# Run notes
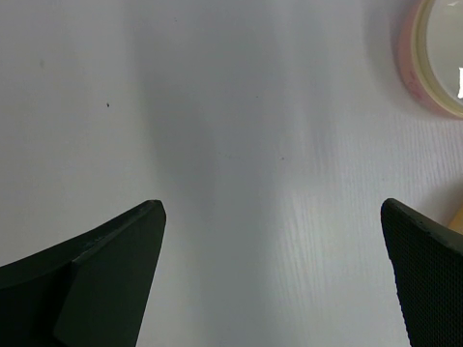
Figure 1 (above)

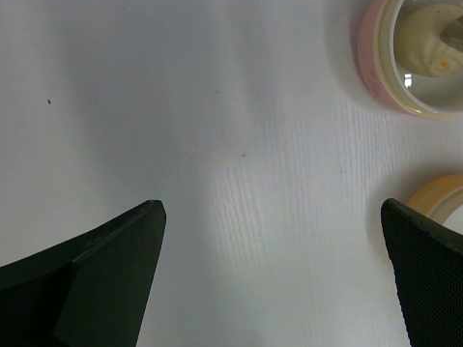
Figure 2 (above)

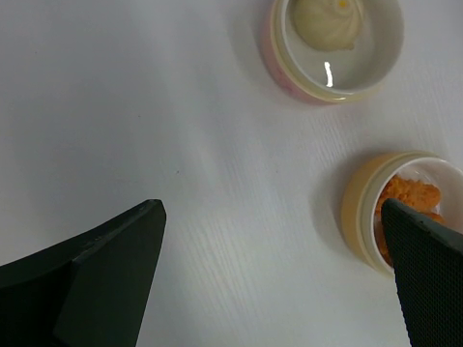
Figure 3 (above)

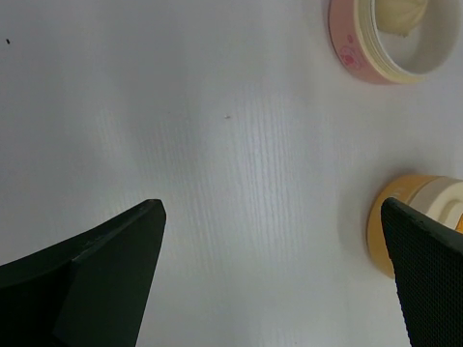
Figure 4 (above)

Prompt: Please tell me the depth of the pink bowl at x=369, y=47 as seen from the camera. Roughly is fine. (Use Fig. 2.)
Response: 11 inches.

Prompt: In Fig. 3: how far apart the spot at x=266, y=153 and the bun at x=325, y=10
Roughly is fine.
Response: Best guess: 5 inches.

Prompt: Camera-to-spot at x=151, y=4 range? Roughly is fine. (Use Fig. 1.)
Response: The spot at x=151, y=4 sits about 12 inches away.

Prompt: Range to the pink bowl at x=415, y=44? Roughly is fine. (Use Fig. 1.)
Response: 10 inches.

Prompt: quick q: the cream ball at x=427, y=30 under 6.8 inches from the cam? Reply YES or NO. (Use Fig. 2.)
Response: NO

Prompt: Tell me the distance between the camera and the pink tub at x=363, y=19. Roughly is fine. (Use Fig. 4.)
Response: 11 inches, roughly.

